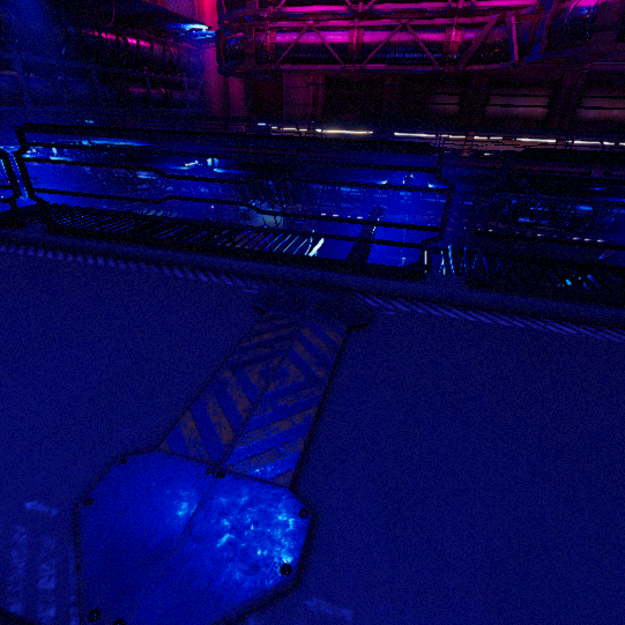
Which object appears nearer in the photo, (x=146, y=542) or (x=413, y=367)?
(x=146, y=542)

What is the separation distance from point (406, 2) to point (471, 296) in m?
24.4

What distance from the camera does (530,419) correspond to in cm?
233

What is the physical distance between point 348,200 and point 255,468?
16.6m

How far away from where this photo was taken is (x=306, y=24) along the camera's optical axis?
20.6 m

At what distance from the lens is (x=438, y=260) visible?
1105 inches

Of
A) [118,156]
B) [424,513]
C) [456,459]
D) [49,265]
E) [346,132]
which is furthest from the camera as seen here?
[346,132]

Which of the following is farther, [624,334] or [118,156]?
[118,156]

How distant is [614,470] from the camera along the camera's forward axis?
2.01 m

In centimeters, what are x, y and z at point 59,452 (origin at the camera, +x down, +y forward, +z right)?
(76, 196, -138)

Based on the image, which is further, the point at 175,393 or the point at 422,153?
the point at 422,153

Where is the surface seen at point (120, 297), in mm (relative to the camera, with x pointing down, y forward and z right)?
(-141, 3606, -1892)

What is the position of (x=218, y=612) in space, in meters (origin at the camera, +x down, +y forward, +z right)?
(1.11, 1.32, -0.35)

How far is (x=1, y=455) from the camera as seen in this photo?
75.7 inches

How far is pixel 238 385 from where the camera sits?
247 centimetres

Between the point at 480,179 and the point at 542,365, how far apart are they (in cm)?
1270

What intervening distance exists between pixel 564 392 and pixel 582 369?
416mm

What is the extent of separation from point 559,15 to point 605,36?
2.49 meters

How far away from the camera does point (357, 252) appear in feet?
15.5

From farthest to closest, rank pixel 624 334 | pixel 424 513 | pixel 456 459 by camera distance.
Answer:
pixel 624 334 → pixel 456 459 → pixel 424 513

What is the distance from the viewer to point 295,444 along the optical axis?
2.04m

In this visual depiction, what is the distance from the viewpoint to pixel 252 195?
18.6 meters

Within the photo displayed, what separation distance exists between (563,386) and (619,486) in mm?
837
